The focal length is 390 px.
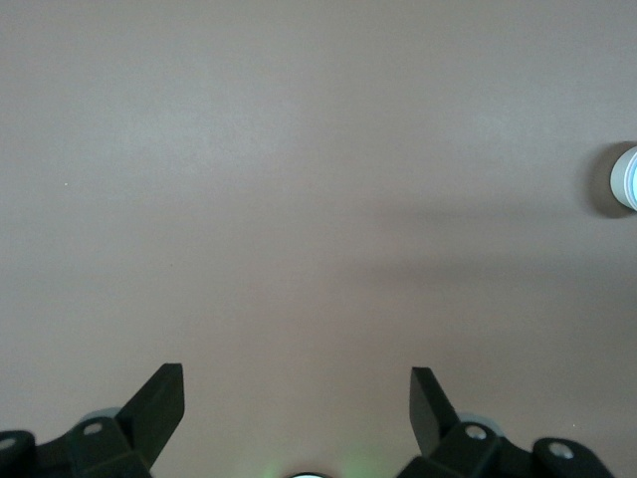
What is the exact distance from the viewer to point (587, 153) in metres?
0.592

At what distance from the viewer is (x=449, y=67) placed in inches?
22.50

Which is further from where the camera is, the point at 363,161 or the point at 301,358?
the point at 301,358

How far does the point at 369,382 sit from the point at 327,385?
7.1 centimetres

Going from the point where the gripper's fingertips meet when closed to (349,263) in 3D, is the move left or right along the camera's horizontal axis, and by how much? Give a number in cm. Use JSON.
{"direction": "right", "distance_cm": 5.6}

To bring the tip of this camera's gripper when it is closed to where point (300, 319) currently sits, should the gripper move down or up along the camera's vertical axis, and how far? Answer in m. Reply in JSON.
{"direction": "down", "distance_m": 0.063}

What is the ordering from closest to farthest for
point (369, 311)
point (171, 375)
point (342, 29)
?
point (171, 375)
point (342, 29)
point (369, 311)

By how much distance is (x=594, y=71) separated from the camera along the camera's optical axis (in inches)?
22.53

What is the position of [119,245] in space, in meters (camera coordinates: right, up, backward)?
(-0.324, -0.003, -0.617)

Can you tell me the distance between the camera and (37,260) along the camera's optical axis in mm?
621

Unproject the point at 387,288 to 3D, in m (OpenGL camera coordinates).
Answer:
(0.107, -0.073, -0.628)

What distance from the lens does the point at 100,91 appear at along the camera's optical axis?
57.7 centimetres

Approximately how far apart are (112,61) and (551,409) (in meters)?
0.908

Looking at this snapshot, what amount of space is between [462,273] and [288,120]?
366 millimetres

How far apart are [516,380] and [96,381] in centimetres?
71.9

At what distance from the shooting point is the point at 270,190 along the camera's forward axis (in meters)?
0.602

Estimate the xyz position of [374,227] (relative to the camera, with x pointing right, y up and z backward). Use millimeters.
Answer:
(84, 25, -612)

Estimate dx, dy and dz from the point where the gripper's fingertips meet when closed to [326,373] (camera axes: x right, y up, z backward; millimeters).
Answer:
(19, -159, -488)

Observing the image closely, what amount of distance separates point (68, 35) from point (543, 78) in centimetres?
71.0

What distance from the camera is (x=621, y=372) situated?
0.650m

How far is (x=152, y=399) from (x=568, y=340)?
2.317ft

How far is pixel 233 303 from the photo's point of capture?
2.075 feet

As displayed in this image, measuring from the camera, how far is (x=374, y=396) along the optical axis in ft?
2.160

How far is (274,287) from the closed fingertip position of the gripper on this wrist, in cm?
46.8

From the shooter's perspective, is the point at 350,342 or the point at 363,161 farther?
the point at 350,342

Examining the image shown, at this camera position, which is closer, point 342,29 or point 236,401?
point 342,29

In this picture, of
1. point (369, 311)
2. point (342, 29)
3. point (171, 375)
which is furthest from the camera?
point (369, 311)
